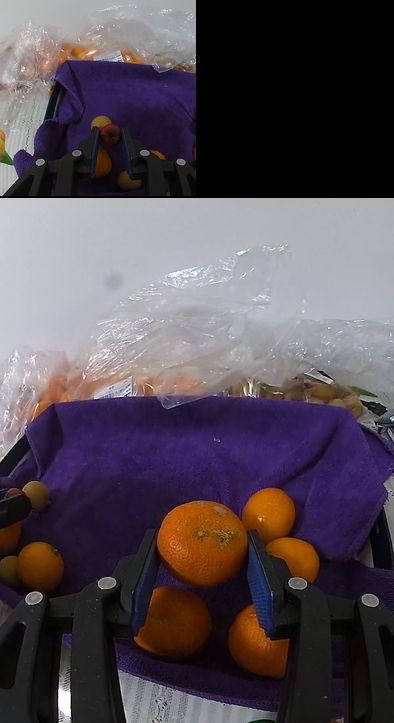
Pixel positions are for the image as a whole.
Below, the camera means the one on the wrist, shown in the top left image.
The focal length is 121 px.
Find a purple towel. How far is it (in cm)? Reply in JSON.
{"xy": [131, 97], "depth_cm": 20.4}
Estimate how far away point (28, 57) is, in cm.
16.7
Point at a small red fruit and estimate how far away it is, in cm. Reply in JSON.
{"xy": [110, 135], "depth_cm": 11.2}
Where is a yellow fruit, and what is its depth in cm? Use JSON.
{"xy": [101, 121], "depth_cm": 13.8}
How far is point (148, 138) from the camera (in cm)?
15.4
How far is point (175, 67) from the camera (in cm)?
24.2
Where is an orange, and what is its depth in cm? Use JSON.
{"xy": [102, 163], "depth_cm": 10.3}
